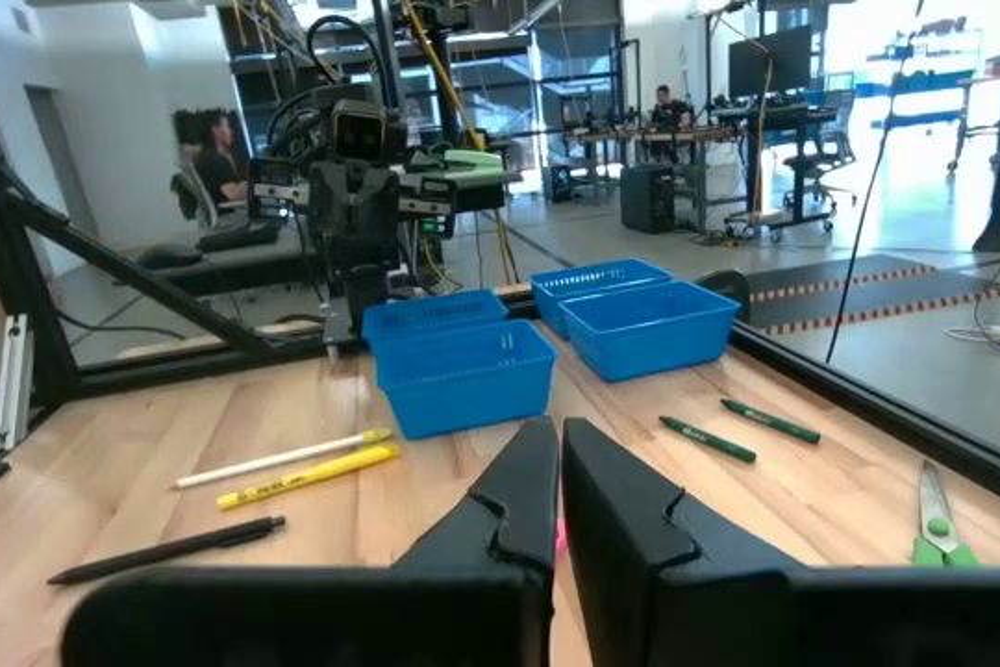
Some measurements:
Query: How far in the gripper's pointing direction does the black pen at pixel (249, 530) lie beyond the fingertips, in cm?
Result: 23.6
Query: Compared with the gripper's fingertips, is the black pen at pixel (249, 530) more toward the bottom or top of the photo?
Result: bottom
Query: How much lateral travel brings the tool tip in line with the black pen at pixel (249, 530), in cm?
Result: left 18.5
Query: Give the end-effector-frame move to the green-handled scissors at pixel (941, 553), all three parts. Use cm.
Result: right 22.3, then down 16.4, then forward 16.4
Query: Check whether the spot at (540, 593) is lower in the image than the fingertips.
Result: yes
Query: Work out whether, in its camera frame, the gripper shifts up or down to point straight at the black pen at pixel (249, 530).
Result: down
